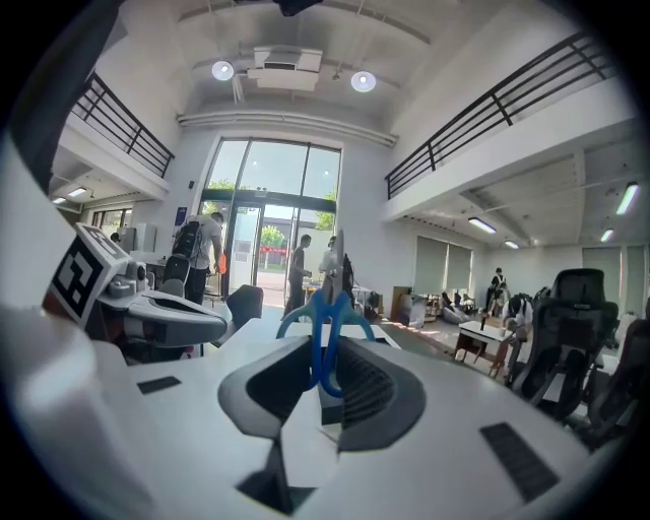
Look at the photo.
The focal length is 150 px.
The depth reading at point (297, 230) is 3.74 m.
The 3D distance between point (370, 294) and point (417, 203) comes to 2.22 m.
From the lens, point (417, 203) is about 2.54 m away.
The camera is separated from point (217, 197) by 3.29 m.
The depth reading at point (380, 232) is 3.86 m.
